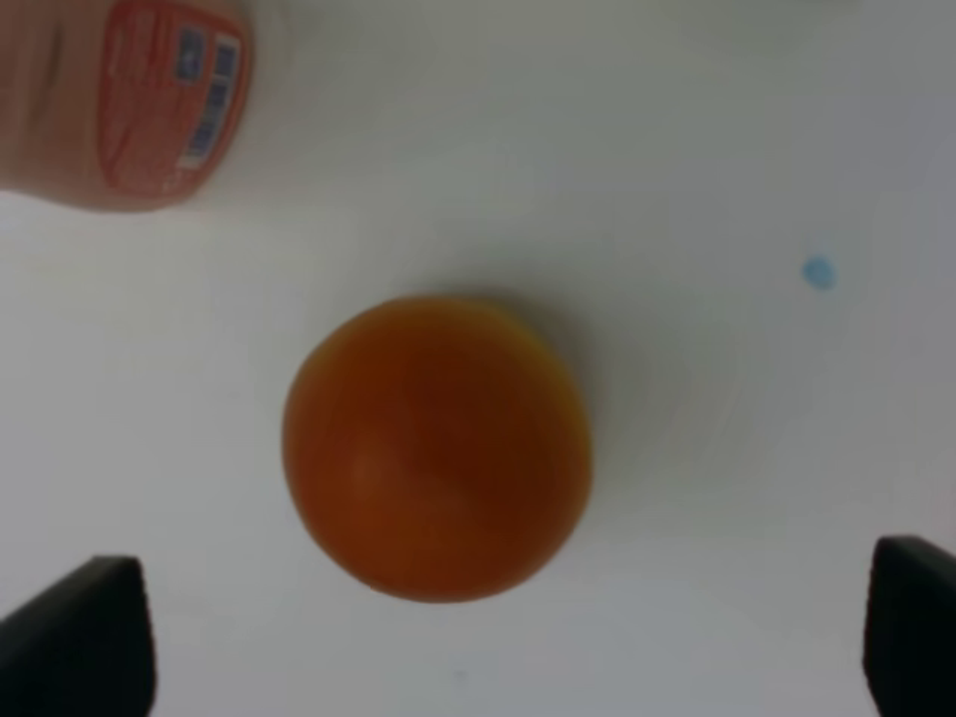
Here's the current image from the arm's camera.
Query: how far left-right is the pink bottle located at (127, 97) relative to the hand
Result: left 66 millimeters
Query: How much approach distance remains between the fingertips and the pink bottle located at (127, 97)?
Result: 69 millimeters
